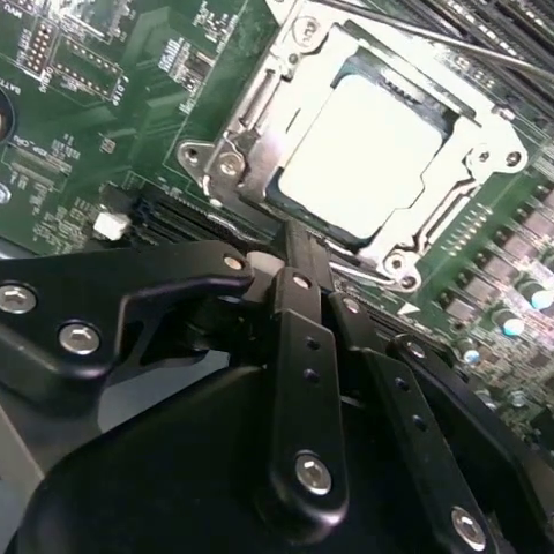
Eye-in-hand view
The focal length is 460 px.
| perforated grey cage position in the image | no perforated grey cage in view |
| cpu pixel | (358,151) |
